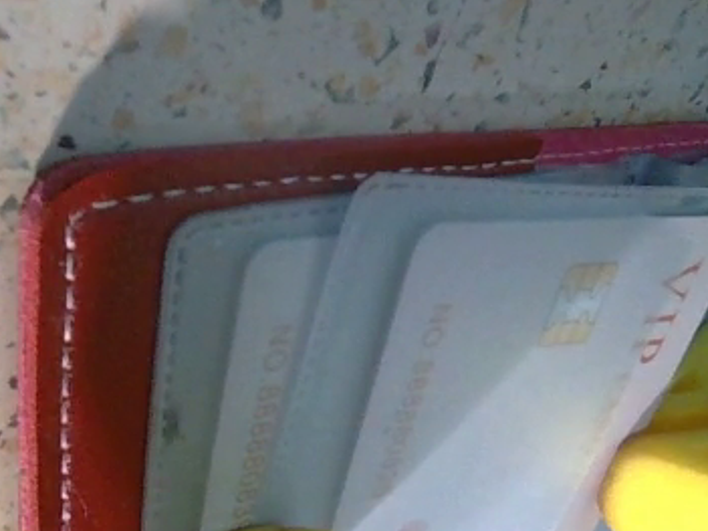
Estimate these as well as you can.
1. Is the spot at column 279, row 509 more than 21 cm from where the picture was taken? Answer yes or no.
No
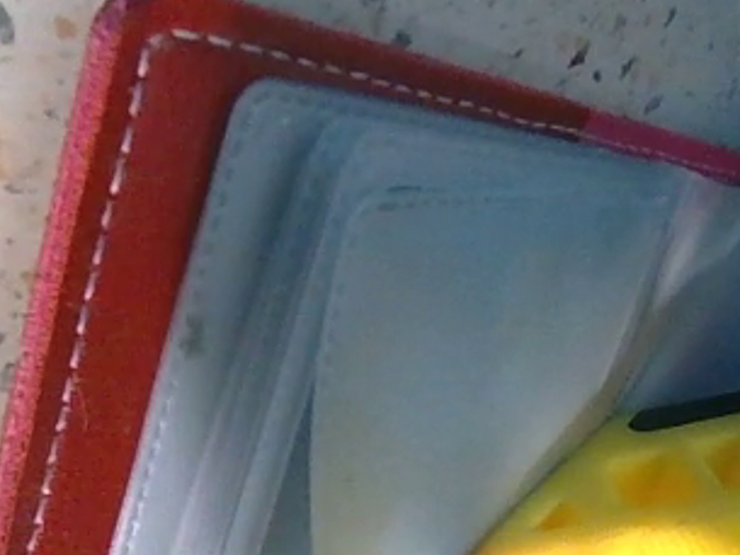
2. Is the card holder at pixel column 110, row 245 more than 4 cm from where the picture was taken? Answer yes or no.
Yes
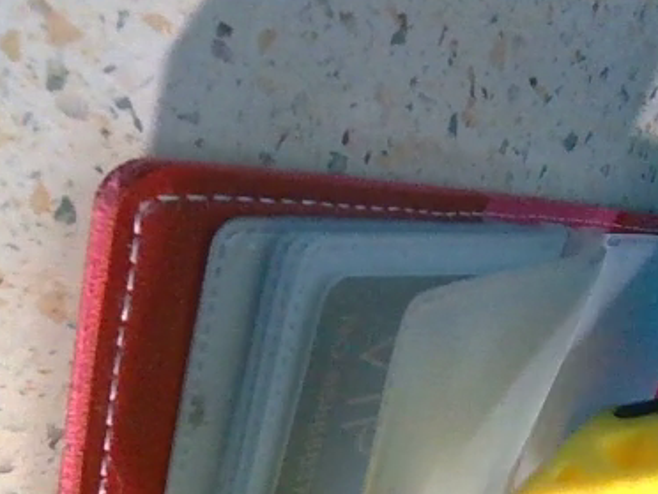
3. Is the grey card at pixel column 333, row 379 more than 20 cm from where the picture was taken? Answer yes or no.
No
